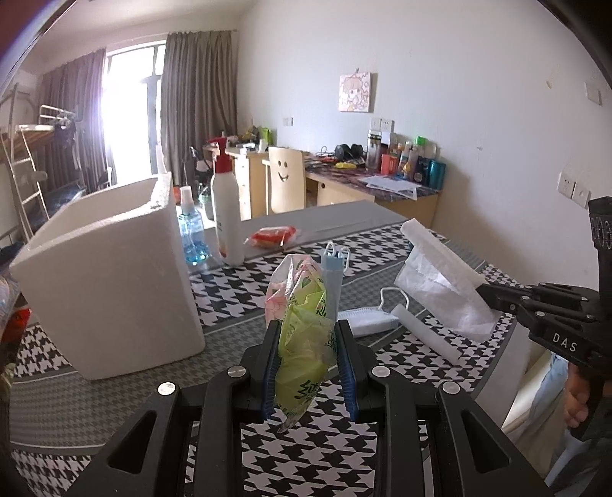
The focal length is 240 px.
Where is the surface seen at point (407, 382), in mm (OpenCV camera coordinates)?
(36, 41, 71)

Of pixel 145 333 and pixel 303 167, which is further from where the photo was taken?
pixel 303 167

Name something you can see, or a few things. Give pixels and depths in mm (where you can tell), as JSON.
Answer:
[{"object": "blue mask pack", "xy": [331, 286]}, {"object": "small blue sanitizer bottle", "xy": [191, 237], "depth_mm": 347}, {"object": "white foam box", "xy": [111, 279], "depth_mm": 135}, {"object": "red snack packet", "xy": [274, 235], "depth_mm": 416}, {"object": "white pump bottle", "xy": [228, 217], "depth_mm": 324}]

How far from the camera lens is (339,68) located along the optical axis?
1279 millimetres

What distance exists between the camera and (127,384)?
0.17 meters

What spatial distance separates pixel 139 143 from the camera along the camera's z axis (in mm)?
2517

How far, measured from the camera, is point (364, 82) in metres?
1.17

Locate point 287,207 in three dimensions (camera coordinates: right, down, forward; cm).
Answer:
(-11.2, -33.1, 129.5)

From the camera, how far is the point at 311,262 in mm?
139

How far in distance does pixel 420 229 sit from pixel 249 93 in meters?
3.40

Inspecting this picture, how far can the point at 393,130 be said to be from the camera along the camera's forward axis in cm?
118.6

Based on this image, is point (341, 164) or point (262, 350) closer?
point (262, 350)

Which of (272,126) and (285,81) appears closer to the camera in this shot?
(285,81)

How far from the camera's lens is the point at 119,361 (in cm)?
17.0

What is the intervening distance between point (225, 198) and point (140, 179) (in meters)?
0.13

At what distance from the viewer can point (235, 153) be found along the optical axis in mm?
1816

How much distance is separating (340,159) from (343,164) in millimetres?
212

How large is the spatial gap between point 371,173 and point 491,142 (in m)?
0.67
